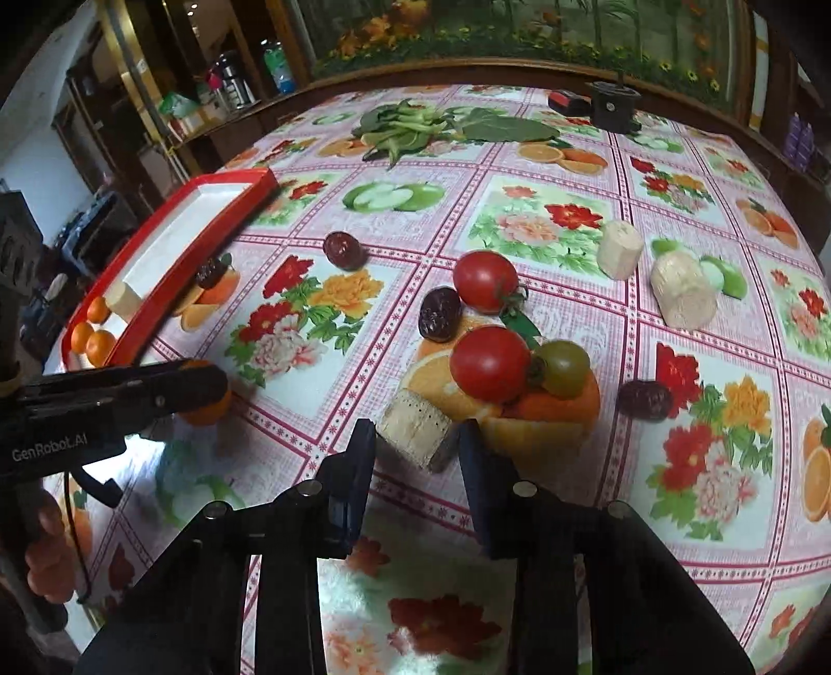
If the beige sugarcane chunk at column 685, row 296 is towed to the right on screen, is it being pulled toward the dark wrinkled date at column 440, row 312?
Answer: No
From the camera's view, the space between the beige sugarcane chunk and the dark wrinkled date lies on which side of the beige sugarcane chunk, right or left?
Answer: Left
